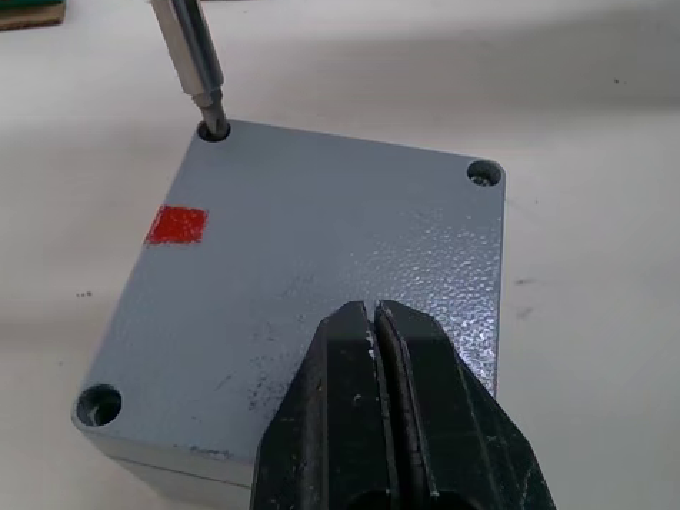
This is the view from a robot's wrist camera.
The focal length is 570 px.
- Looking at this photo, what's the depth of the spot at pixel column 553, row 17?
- 10.2 inches
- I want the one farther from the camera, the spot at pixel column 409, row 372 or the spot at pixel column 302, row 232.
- the spot at pixel column 302, row 232
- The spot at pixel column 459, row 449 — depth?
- 2.4 inches
